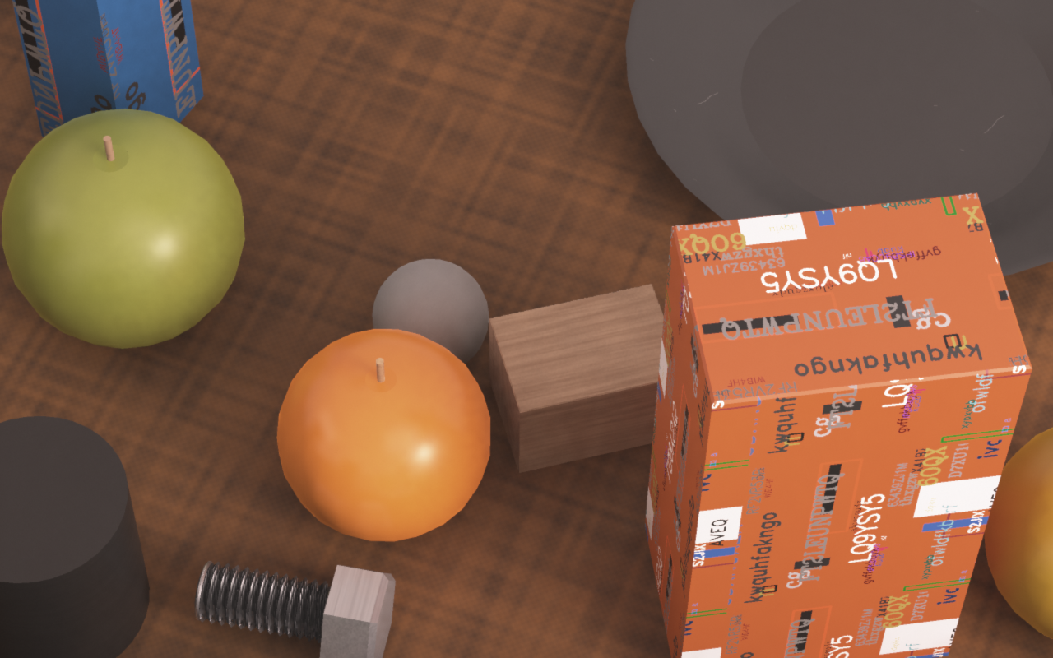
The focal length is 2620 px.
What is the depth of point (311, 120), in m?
0.972
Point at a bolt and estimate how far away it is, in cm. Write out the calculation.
Pixel: (303, 606)
Opposite edges: (195, 597), (390, 617)
Apparent size = √((390 − 195)² + (617 − 597)²) = 196 px
Actual size ≈ 6.2 cm
Distance from the camera = focal length × actual size ÷ apparent size = 2620 × 6.2 ÷ 196 = 82.9 cm
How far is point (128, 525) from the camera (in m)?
0.807
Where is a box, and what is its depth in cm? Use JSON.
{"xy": [829, 428], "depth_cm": 72.0}
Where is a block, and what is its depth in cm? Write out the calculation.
Pixel: (577, 376)
Opposite edges: (566, 302), (599, 454)
Apparent size = √((599 − 566)² + (454 − 302)²) = 156 px
Actual size ≈ 5.3 cm
Distance from the camera = focal length × actual size ÷ apparent size = 2620 × 5.3 ÷ 156 = 89.0 cm
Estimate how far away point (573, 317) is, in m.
0.874
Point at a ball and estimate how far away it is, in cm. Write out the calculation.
Pixel: (434, 306)
Opposite edges: (382, 284), (488, 324)
Apparent size = √((488 − 382)² + (324 − 284)²) = 113 px
Actual size ≈ 3.8 cm
Distance from the camera = focal length × actual size ÷ apparent size = 2620 × 3.8 ÷ 113 = 88.1 cm
